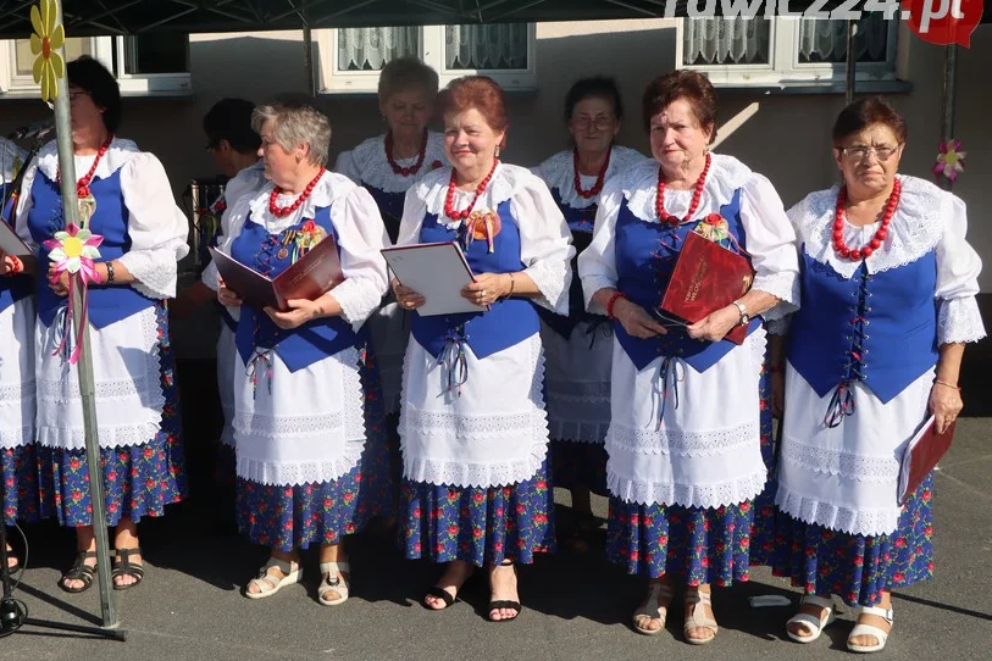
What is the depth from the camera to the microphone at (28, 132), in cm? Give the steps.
Opposite edges: (7, 136), (54, 127)
Physical size across the line of sight ~ 16.1 cm
Size in pixels = sqrt((54 - 7)**2 + (136 - 127)**2) = 48 px
Focal length ~ 1130 px
Distance from the camera = focal length * physical size / size in pixels = 1130 * 16.1 / 48 = 379.0 cm
